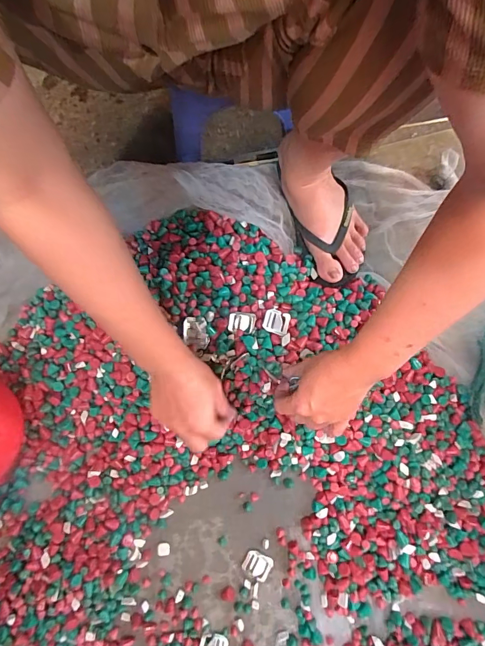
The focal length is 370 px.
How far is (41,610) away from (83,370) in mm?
286

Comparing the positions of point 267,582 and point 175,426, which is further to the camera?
point 267,582

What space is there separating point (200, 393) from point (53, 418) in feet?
0.78

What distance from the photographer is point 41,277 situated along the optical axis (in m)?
0.51

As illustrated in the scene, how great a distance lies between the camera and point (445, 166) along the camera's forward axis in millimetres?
539

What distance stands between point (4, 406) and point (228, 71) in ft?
1.50

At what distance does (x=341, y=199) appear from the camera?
0.51 meters

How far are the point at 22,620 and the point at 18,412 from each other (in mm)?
241

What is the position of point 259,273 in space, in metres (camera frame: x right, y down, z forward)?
(0.023, -0.067, 0.497)

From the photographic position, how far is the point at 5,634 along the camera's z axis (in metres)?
0.43

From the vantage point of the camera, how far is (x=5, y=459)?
433mm

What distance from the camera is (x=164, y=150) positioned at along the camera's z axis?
750mm

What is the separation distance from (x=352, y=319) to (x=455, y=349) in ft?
0.52

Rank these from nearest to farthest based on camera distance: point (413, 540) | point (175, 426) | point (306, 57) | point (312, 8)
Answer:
1. point (312, 8)
2. point (306, 57)
3. point (175, 426)
4. point (413, 540)

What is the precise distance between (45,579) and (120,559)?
0.289 feet

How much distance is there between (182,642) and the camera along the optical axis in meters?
0.45

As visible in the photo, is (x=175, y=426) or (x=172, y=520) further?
(x=172, y=520)

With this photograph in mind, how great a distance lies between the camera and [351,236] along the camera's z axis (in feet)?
1.68

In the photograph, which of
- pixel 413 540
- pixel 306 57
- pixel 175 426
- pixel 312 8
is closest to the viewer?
pixel 312 8

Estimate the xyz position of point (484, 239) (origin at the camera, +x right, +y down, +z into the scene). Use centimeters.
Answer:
(17.0, -5.9, 25.7)

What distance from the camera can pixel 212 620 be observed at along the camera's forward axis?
45.8 cm

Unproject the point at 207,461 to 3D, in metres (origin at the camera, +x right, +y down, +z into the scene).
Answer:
(-0.046, 0.183, 0.481)
